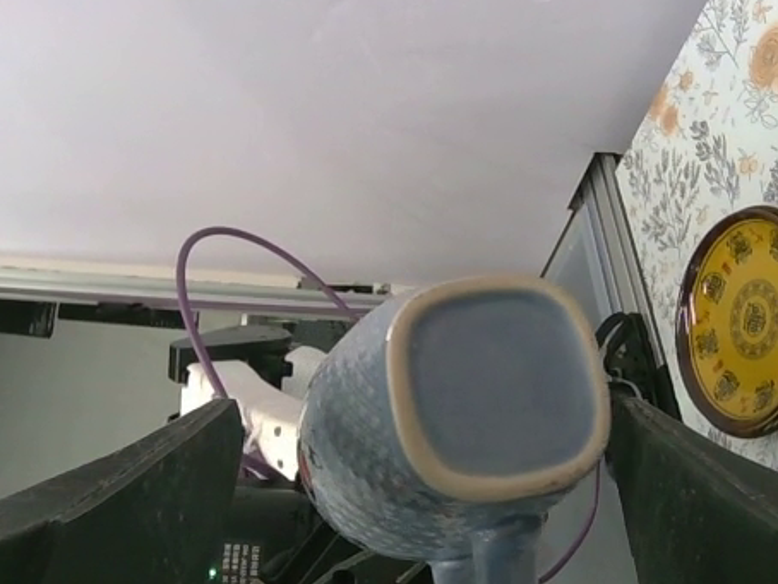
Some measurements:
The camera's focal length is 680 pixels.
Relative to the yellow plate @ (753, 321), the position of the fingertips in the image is lower.
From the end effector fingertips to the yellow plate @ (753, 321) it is 0.388 m.
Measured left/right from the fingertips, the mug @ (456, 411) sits 0.006 m right.
